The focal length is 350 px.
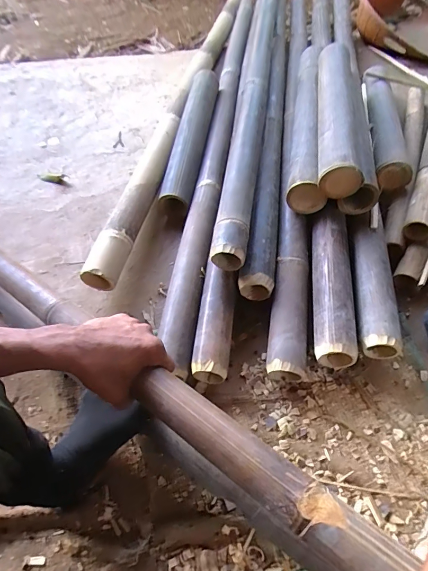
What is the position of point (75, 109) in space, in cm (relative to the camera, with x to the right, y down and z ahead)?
(-44.6, -56.5, 113.1)

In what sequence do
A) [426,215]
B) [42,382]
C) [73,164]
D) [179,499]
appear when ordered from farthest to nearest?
1. [73,164]
2. [426,215]
3. [42,382]
4. [179,499]

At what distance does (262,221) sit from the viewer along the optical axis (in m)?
0.716

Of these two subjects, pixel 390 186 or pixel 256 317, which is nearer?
pixel 256 317

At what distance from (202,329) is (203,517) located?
0.281 meters

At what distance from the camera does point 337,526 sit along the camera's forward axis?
0.304 metres

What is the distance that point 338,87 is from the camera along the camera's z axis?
2.469ft

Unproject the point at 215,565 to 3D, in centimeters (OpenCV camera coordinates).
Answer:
(0.2, 39.1, 49.1)

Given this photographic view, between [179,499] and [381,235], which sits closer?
[179,499]

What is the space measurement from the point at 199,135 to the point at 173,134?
7.1 centimetres

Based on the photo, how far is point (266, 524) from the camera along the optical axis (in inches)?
17.30

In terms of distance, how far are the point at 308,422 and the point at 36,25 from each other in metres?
2.011

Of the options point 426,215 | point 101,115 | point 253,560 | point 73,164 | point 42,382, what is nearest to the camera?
point 253,560

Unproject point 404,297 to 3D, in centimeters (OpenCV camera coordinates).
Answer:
(37.9, 2.4, 69.7)

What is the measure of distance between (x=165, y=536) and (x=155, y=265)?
1.626ft

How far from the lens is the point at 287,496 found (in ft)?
1.061

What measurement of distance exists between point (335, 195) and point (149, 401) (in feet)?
1.736

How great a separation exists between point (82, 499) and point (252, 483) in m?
0.338

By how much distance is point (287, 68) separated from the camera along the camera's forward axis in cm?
116.0

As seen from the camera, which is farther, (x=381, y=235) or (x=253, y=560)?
(x=381, y=235)

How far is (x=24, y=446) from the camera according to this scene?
36.9 centimetres

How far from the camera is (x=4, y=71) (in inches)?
48.79

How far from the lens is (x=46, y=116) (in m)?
1.066
